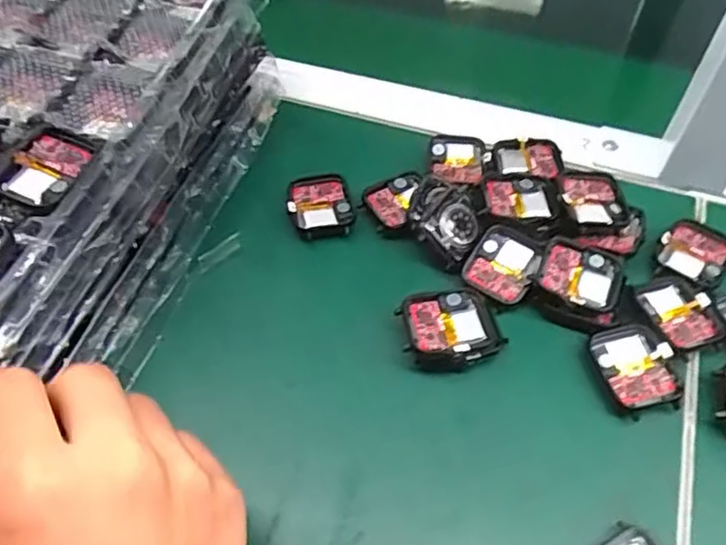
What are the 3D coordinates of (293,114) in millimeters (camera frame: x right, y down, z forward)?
(-48, -110, 432)

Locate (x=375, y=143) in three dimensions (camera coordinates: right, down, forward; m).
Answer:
(0.008, -0.085, 0.408)

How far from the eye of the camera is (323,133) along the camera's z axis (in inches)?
16.46

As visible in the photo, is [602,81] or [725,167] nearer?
[725,167]

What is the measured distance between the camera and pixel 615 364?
312mm

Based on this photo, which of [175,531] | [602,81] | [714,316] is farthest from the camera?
[602,81]

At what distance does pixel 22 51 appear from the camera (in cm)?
34.0

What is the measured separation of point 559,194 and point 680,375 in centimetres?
11.9

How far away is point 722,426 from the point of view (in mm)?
297

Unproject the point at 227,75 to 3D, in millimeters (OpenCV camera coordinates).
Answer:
(-81, -118, 372)

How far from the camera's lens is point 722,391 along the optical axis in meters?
0.303

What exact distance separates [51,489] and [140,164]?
0.610 feet

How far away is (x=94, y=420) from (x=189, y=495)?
0.039m

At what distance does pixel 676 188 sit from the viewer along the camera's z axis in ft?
1.286

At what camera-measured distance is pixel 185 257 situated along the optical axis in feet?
1.134

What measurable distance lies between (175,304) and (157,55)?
134 mm

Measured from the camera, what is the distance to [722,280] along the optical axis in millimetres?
341

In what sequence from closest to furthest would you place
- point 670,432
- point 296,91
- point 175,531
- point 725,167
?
point 175,531 → point 670,432 → point 725,167 → point 296,91

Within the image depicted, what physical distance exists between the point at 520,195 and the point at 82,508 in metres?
0.283

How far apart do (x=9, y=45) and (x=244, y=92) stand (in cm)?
13.1

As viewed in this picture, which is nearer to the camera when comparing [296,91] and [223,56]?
[223,56]

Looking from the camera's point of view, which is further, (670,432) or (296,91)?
(296,91)

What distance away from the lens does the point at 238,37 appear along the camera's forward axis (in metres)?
0.379
